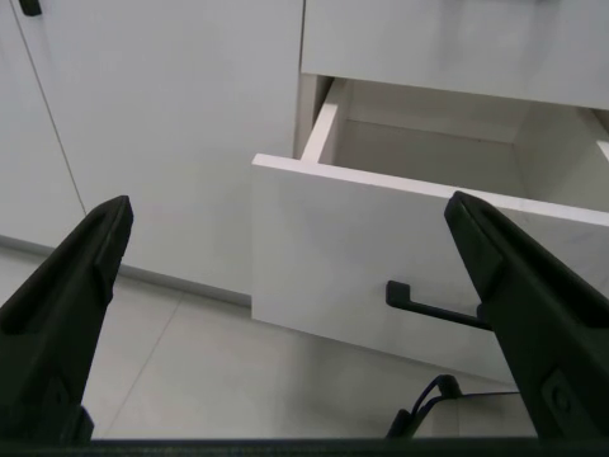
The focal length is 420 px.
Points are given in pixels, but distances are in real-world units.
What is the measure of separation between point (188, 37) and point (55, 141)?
30.2cm

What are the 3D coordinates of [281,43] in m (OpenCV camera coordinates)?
(-0.028, -0.212, 0.477)

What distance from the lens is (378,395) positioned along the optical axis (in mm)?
742

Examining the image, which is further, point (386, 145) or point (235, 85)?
point (386, 145)

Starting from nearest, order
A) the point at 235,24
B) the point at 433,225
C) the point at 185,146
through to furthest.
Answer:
the point at 433,225 < the point at 235,24 < the point at 185,146

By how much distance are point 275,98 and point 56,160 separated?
396mm

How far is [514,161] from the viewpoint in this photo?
70.4 centimetres

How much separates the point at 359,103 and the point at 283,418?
0.551 metres

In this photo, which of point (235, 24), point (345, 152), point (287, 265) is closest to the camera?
point (287, 265)

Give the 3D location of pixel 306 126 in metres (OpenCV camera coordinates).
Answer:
(0.001, -0.131, 0.538)

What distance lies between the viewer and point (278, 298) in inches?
17.38

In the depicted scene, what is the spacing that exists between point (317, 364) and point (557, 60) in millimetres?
579

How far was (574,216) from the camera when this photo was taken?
31.7cm

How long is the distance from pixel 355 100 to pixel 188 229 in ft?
1.169

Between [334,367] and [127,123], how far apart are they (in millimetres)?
546

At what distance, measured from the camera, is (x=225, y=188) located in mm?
616

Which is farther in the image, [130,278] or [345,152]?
[130,278]

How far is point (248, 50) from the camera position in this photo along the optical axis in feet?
1.598

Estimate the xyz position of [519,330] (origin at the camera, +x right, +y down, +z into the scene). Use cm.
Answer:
(4.8, 2.3, 9.8)

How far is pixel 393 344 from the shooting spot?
450 millimetres

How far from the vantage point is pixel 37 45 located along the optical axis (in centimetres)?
52.8

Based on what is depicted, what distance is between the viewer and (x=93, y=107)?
571 millimetres
